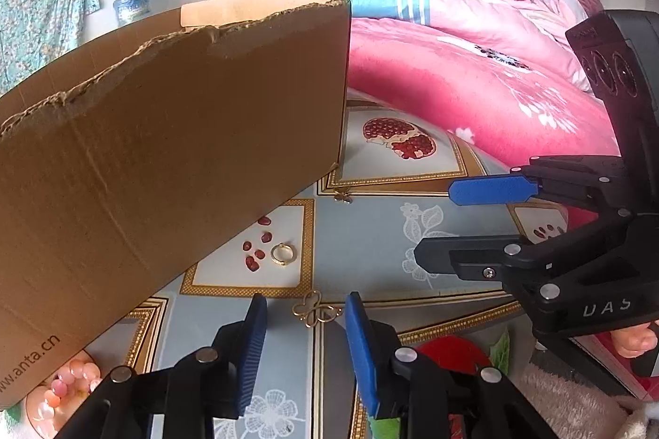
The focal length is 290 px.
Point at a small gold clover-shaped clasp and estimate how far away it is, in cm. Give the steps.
Location: (314, 311)
Endpoints: (305, 296), (326, 323)
Apparent size = √((326 - 305)² + (323 - 296)²) = 34 px
Physical size ≈ 1.6 cm
Depth = focal length · physical size / apparent size = 290 · 1.6 / 34 = 13.6 cm
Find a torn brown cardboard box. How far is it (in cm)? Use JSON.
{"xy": [117, 168], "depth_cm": 8.5}
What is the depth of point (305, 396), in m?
0.105
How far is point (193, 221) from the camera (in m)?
0.130
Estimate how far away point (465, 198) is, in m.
0.167
